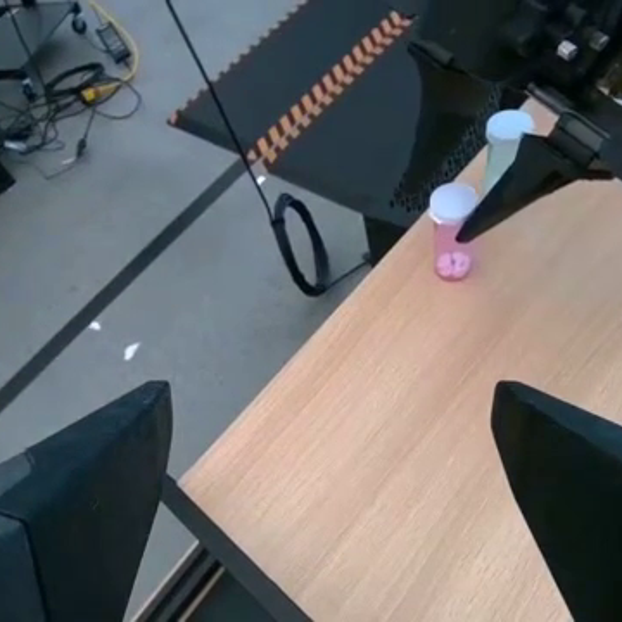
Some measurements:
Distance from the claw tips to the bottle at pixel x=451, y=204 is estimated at 9.0 in.
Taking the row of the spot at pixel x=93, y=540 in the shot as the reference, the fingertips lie above it.
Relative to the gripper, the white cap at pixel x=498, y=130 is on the right.
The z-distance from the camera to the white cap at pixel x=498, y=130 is 12.9 in.
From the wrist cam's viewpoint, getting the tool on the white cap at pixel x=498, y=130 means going up.
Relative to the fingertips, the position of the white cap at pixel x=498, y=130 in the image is higher.
